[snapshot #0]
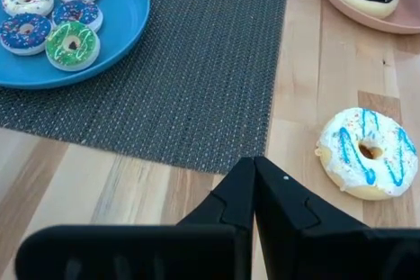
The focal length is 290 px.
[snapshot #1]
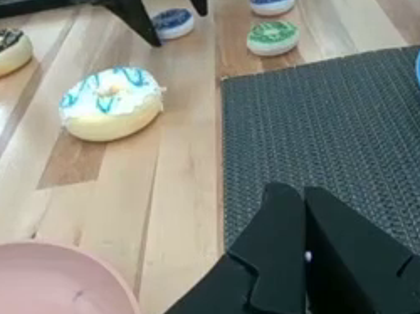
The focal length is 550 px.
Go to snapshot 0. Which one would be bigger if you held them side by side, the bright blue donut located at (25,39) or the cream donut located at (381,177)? cream donut
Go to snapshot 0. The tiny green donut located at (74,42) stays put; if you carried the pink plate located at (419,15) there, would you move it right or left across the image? left
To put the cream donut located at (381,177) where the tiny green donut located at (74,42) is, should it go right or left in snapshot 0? left
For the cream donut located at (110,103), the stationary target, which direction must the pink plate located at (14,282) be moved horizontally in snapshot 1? right
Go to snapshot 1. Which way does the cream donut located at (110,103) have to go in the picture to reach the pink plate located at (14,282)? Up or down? down
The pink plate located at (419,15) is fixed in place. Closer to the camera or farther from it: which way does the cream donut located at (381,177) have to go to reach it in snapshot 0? farther
